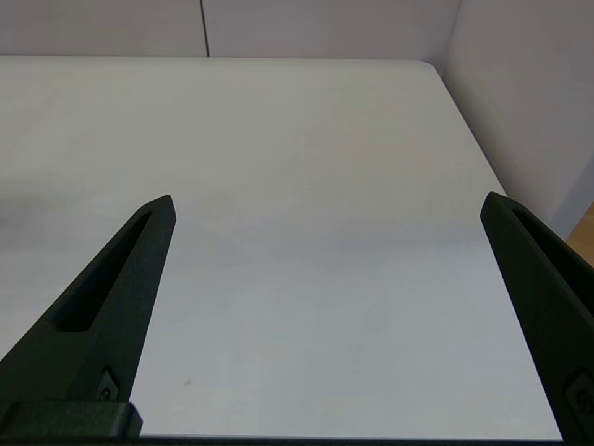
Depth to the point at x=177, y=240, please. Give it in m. About 0.364m from the camera.
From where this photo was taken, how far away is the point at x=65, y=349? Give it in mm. About 69mm from the camera.
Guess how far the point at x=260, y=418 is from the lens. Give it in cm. 25.0cm, roughly.
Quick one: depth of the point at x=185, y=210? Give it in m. 0.395m, roughly.
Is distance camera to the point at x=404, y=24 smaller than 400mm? no
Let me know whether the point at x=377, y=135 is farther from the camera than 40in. no
